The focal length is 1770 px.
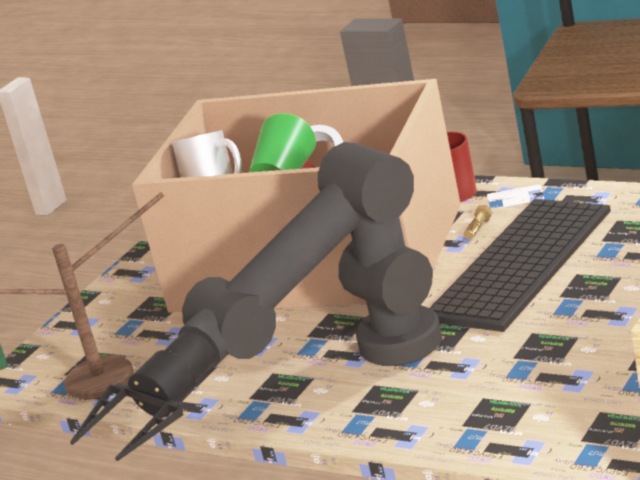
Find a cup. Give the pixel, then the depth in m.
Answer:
(283,144), 2.623 m

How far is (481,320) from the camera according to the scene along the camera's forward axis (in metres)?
2.456

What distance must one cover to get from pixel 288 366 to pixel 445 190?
1.423 ft

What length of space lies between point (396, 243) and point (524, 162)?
2195mm

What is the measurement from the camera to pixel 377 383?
7.850 feet

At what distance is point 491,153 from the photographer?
4.629 m

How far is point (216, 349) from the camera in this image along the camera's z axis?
2.328m

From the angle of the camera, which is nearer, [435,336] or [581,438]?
[581,438]

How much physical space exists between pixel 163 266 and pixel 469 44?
2.849 meters

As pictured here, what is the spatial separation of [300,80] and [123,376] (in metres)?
2.943

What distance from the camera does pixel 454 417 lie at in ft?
7.478

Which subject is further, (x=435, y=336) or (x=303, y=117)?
(x=303, y=117)

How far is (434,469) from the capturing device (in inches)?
86.06

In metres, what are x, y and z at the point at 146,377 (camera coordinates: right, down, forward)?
(-0.221, 0.175, 2.254)

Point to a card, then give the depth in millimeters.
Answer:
(515,196), 2806 millimeters

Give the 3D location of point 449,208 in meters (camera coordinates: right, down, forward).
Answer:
(0.202, -0.049, 2.757)

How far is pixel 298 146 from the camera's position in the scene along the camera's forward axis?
8.652ft

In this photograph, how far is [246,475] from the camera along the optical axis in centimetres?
352.2

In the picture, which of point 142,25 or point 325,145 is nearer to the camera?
point 325,145
